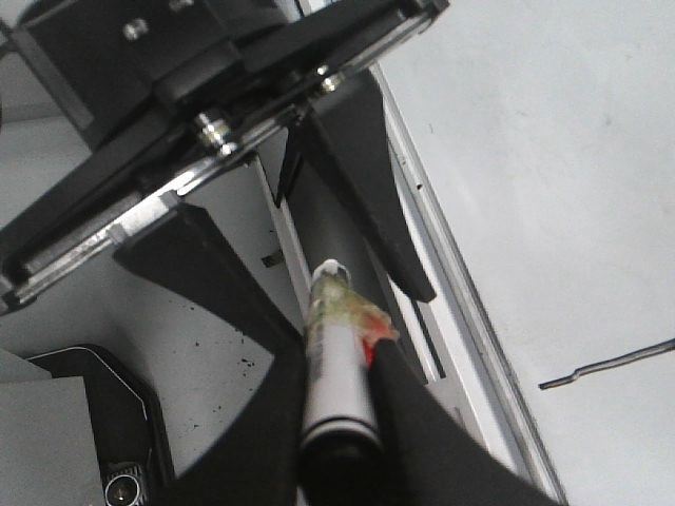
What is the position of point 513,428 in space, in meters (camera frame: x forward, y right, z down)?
(0.298, 0.098, 0.107)

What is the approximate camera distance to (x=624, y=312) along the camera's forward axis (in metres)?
0.206

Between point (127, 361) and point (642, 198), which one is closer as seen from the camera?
point (642, 198)

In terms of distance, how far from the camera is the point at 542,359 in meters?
0.259

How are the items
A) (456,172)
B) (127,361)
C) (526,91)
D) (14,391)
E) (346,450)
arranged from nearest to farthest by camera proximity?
(346,450)
(526,91)
(456,172)
(14,391)
(127,361)

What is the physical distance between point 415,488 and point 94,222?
11.4 centimetres

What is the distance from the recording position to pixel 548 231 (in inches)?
9.26

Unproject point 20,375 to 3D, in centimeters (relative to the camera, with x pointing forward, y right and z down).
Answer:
(75.8, -46.7, 19.5)

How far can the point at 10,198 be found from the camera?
44.50 inches

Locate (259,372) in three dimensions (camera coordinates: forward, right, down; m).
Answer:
(1.089, -0.172, 0.275)

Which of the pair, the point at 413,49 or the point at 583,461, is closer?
the point at 583,461

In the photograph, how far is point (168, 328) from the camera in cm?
108.4

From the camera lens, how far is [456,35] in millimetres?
266

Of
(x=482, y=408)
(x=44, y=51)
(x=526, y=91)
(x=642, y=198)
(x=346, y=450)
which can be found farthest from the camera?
(x=482, y=408)

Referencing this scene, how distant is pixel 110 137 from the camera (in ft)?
0.452

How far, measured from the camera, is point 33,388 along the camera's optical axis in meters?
0.671

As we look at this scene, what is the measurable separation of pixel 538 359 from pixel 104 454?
0.785 meters

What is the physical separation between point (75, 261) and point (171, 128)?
4.5 centimetres

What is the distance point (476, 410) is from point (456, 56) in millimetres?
213

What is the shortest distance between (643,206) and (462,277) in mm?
132

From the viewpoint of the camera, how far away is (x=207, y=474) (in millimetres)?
67

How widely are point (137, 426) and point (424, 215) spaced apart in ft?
2.512

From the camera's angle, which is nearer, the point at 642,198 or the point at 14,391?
the point at 642,198
